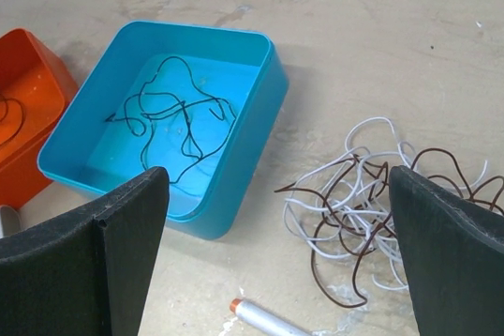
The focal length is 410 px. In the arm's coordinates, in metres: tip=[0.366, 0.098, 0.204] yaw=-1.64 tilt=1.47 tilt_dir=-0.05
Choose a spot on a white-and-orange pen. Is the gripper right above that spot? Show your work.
White-and-orange pen: at (250, 313)
Where the gripper would land: (347, 285)
Gap right in the image ≈ -0.074 m
Gap up in the image ≈ -0.018 m
Image right, in the arm's axes = (cos(yaw), sin(yaw)) = (cos(-1.64), sin(-1.64)) = (-0.069, -0.998)
Image up, in the arm's axes = (-sin(yaw), cos(yaw)) = (0.998, -0.069)
Move = gap right × image right + gap up × image up = -0.074 × (-0.069, -0.998) + (-0.018) × (0.998, -0.069) = (-0.013, 0.075) m
New position = tip + move = (0.366, 0.098) + (-0.013, 0.075) = (0.353, 0.173) m
Distance to move = √((-0.013)² + 0.075²) = 0.076 m
Lined up (within 0.02 m)? 0.076 ≥ 0.02, so no
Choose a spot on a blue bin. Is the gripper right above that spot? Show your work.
Blue bin: at (107, 142)
Where the gripper would land: (347, 285)
Gap right in the image ≈ -0.240 m
Gap up in the image ≈ 0.158 m
Image right, in the arm's axes = (cos(yaw), sin(yaw)) = (cos(-1.64), sin(-1.64)) = (-0.069, -0.998)
Image up, in the arm's axes = (-sin(yaw), cos(yaw)) = (0.998, -0.069)
Move = gap right × image right + gap up × image up = -0.240 × (-0.069, -0.998) + 0.158 × (0.998, -0.069) = (0.174, 0.229) m
New position = tip + move = (0.366, 0.098) + (0.174, 0.229) = (0.540, 0.327) m
Distance to move = √(0.174² + 0.229²) = 0.288 m
Lined up (within 0.02 m)? 0.288 ≥ 0.02, so no
